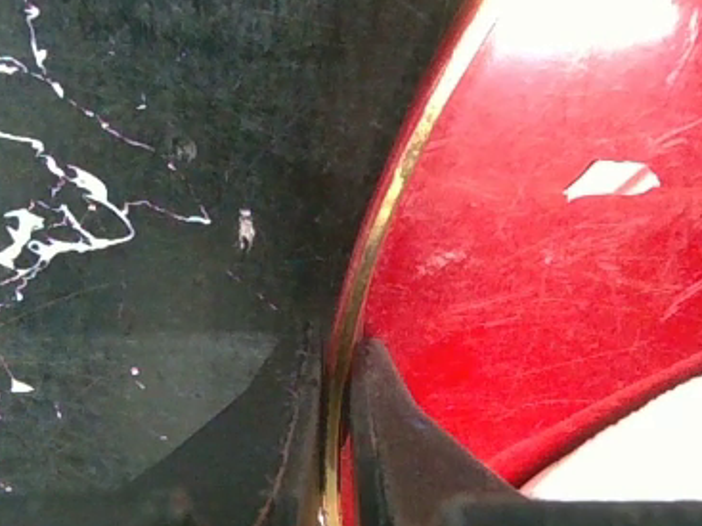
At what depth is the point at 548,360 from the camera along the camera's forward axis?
6.21 inches

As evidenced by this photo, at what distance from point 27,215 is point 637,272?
0.346 feet

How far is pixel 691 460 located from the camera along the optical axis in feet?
0.577

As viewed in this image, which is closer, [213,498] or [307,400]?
[213,498]

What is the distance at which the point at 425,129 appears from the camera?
11.8cm

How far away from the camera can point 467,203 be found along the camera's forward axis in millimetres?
134

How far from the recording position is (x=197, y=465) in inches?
3.38

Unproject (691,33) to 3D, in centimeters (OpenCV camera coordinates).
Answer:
(5.1, -3.4, 12.2)

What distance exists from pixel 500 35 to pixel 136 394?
97 millimetres

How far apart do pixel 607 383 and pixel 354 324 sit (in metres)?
0.060

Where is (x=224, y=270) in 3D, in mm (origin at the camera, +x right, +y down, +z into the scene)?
(-22, 1, 146)

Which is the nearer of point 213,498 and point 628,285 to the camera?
point 213,498

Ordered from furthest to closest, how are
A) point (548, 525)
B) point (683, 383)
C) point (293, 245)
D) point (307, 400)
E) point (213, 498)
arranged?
1. point (683, 383)
2. point (293, 245)
3. point (307, 400)
4. point (213, 498)
5. point (548, 525)

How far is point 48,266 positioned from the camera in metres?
0.142

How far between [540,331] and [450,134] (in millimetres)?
46

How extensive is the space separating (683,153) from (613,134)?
13 millimetres

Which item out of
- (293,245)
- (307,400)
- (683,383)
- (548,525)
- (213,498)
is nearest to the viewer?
(548,525)

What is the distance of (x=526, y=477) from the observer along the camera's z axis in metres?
0.177

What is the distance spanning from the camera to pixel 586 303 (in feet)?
0.492

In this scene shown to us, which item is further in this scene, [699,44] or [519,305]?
[519,305]

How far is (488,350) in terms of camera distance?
154 millimetres

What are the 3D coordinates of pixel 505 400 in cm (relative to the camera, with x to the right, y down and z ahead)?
(3.0, 2.7, 16.3)

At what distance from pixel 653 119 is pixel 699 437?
7.7 cm
